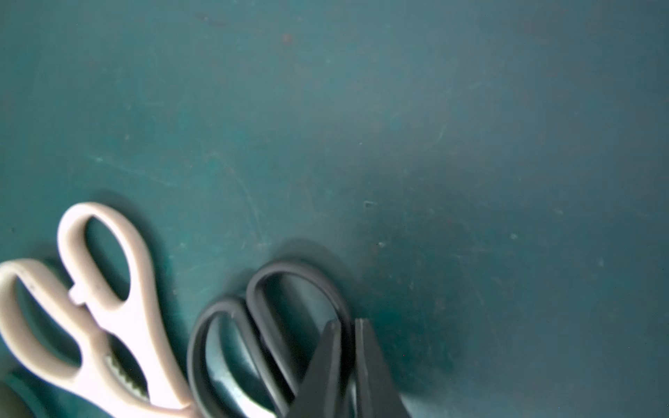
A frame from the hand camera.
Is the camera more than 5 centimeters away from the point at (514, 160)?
Yes.
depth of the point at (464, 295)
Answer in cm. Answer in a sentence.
From where the picture was taken, the point at (464, 295) is about 10 centimeters away.
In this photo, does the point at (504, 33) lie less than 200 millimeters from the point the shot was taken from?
Yes.
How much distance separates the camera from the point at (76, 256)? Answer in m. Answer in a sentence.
The range from the camera to the point at (76, 256) is 0.11 meters.
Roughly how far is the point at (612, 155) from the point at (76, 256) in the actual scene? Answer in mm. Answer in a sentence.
The straight-line distance between the point at (612, 155) and the point at (76, 256) is 243 millimeters.
